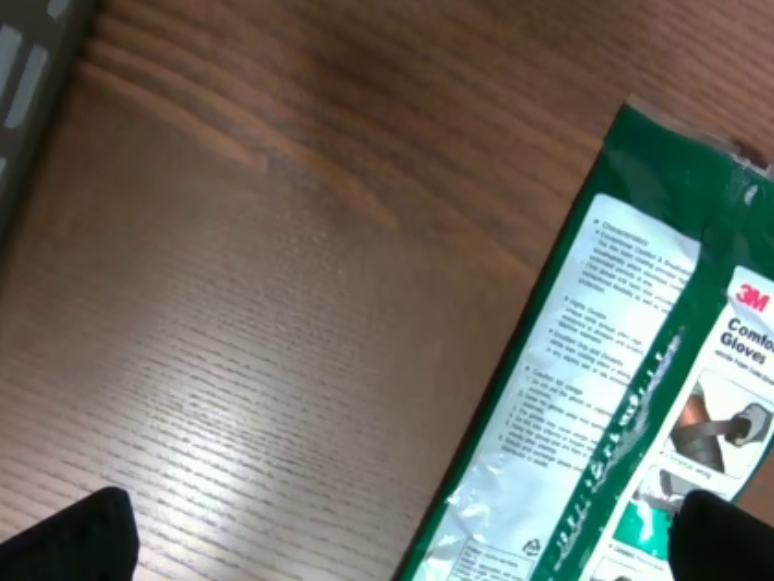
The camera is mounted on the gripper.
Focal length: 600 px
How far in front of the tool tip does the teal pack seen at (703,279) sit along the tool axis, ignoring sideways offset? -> 165 millimetres.
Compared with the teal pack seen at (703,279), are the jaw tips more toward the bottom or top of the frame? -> Bottom.
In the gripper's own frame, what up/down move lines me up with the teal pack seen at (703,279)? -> Down: 28 millimetres.
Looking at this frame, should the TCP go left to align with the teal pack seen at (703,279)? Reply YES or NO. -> NO.
